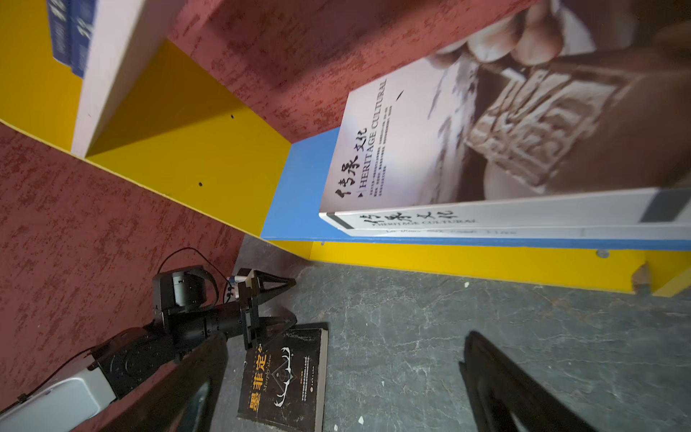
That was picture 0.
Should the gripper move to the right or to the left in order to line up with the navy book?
left
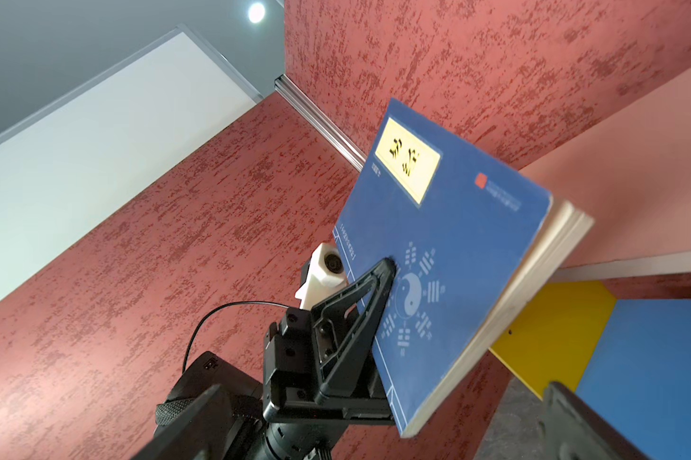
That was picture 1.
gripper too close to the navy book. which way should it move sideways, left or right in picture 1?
left
